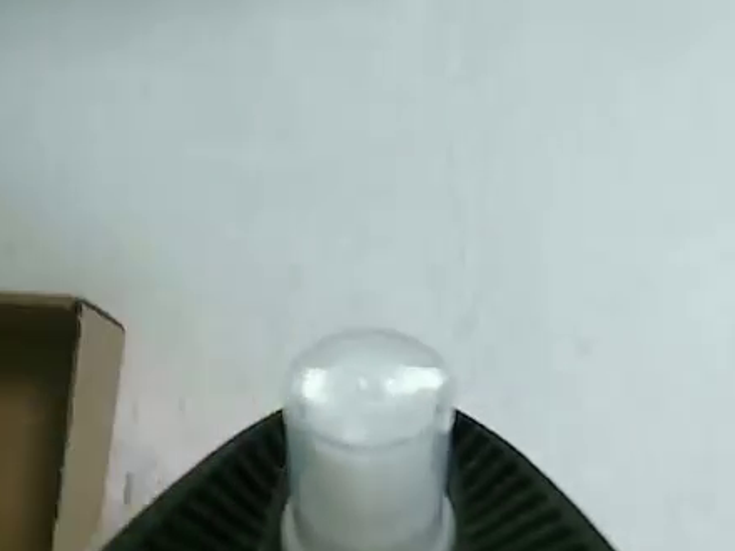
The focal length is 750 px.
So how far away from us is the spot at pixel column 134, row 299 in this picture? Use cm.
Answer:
31.1 centimeters
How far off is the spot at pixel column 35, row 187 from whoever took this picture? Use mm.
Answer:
326 millimeters
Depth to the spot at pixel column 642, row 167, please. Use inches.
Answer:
12.6 inches
